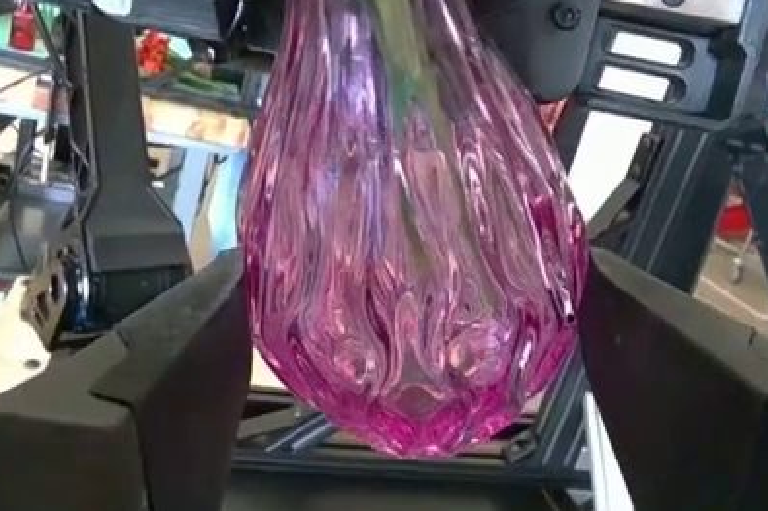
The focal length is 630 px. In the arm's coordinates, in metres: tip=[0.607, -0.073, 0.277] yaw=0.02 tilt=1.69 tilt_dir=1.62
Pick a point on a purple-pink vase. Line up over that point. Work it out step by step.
Purple-pink vase: pixel (415, 228)
Going straight down, the gripper lands at: (417, 286)
Offset right in the image ≈ -0.005 m
Offset up in the image ≈ -0.012 m (measured parallel to the ground, though from here the point appears above the landing spot)
Image right, in the arm's axes = (cos(yaw), sin(yaw)) = (cos(0.02), sin(0.02)) = (1.000, 0.020)
Image up, in the arm's axes = (-sin(yaw), cos(yaw)) = (-0.020, 1.000)
Move = offset right × image right + offset up × image up = -0.005 × (1.000, 0.020) + (-0.012) × (-0.020, 1.000) = (-0.005, -0.012) m
New position = tip + move = (0.607, -0.073) + (-0.005, -0.012) = (0.602, -0.085) m
Distance to move = √((-0.005)² + (-0.012)²) = 0.013 m
Already lined up (within 0.02 m)? 0.013 < 0.02, so yes
